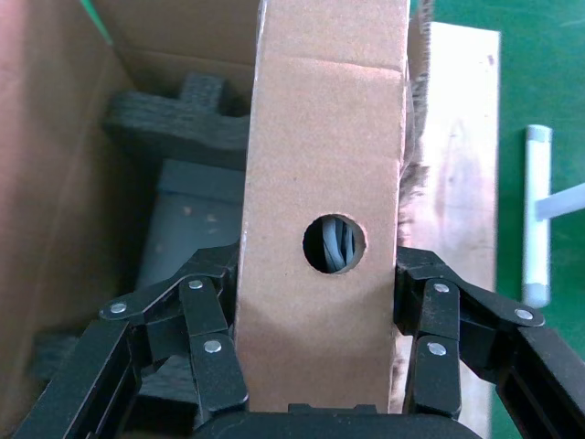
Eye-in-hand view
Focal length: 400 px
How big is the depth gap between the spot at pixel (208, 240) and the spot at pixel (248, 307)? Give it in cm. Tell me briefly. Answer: By about 38.3 cm.
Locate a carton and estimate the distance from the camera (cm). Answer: (0, 237), 31.4 cm
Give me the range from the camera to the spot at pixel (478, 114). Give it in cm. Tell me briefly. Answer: Maybe 112.7 cm.
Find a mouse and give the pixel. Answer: I don't see the mouse anywhere in the frame.
